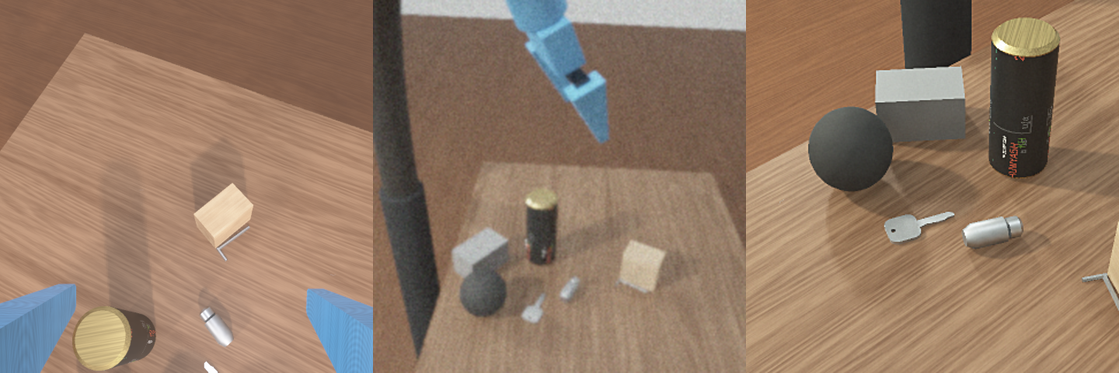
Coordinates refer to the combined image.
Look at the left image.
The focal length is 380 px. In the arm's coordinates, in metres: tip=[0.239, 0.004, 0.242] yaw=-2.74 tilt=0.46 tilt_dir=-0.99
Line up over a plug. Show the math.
Plug: at (217, 326)
Spot straight below the gripper: (213, 320)
Gap right in the picture: about 0.004 m
Gap up in the picture: about -0.006 m
Picture right, in the arm's axes = (cos(yaw), sin(yaw)) = (cos(-2.74), sin(-2.74)) = (-0.920, -0.391)
Picture up, in the arm's axes = (-sin(yaw), cos(yaw)) = (0.391, -0.920)
Move = gap right * picture right + gap up * picture up = 0.004 * (-0.920, -0.391) + (-0.006) * (0.391, -0.920) = (-0.006, 0.004) m
Target = tip + move = (0.239, 0.004) + (-0.006, 0.004) = (0.233, 0.008) m
Length of the move = sqrt((-0.006)^2 + 0.004^2) = 0.007 m
Lined up already (within 0.02 m)? 0.007 < 0.02, so yes
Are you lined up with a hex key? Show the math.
Hex key: at (229, 241)
Spot straight below the gripper: (213, 320)
Gap right in the picture: about 0.020 m
Gap up in the picture: about 0.097 m
Picture right, in the arm's axes = (cos(yaw), sin(yaw)) = (cos(-2.74), sin(-2.74)) = (-0.920, -0.391)
Picture up, in the arm's axes = (-sin(yaw), cos(yaw)) = (0.391, -0.920)
Move = gap right * picture right + gap up * picture up = 0.020 * (-0.920, -0.391) + 0.097 * (0.391, -0.920) = (0.020, -0.097) m
Target = tip + move = (0.239, 0.004) + (0.020, -0.097) = (0.259, -0.093) m
Length of the move = sqrt(0.020^2 + (-0.097)^2) = 0.099 m
Lined up (within 0.02 m)? 0.099 >= 0.02, so no
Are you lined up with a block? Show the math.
Block: at (224, 215)
Spot straight below the gripper: (213, 320)
Gap right in the picture: about 0.014 m
Gap up in the picture: about 0.115 m
Picture right, in the arm's axes = (cos(yaw), sin(yaw)) = (cos(-2.74), sin(-2.74)) = (-0.920, -0.391)
Picture up, in the arm's axes = (-sin(yaw), cos(yaw)) = (0.391, -0.920)
Move = gap right * picture right + gap up * picture up = 0.014 * (-0.920, -0.391) + 0.115 * (0.391, -0.920) = (0.032, -0.111) m
Target = tip + move = (0.239, 0.004) + (0.032, -0.111) = (0.271, -0.107) m
Length of the move = sqrt(0.032^2 + (-0.111)^2) = 0.116 m
Lined up (within 0.02 m)? 0.116 >= 0.02, so no
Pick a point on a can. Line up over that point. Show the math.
Can: at (112, 337)
Spot straight below the gripper: (213, 320)
Gap right in the picture: about -0.084 m
Gap up in the picture: about -0.019 m
Picture right, in the arm's axes = (cos(yaw), sin(yaw)) = (cos(-2.74), sin(-2.74)) = (-0.920, -0.391)
Picture up, in the arm's axes = (-sin(yaw), cos(yaw)) = (0.391, -0.920)
Move = gap right * picture right + gap up * picture up = -0.084 * (-0.920, -0.391) + (-0.019) * (0.391, -0.920) = (0.070, 0.050) m
Target = tip + move = (0.239, 0.004) + (0.070, 0.050) = (0.309, 0.054) m
Length of the move = sqrt(0.070^2 + 0.050^2) = 0.086 m
Lined up already (within 0.02 m)? 0.086 >= 0.02, so no
